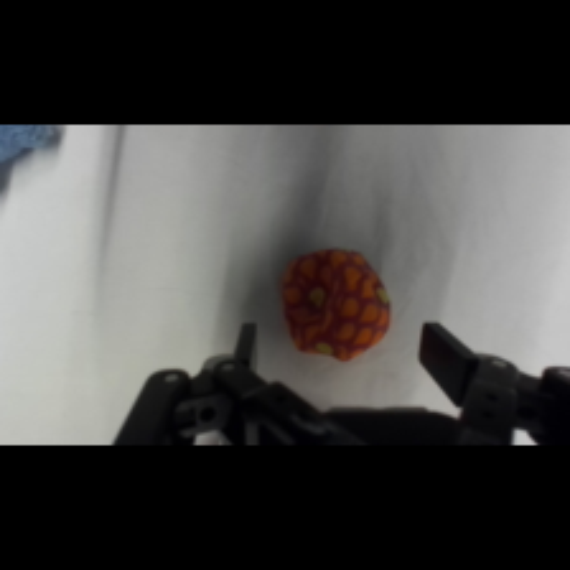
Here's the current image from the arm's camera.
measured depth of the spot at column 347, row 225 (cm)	21.9
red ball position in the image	column 334, row 304
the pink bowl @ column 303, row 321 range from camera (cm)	No pink bowl visible
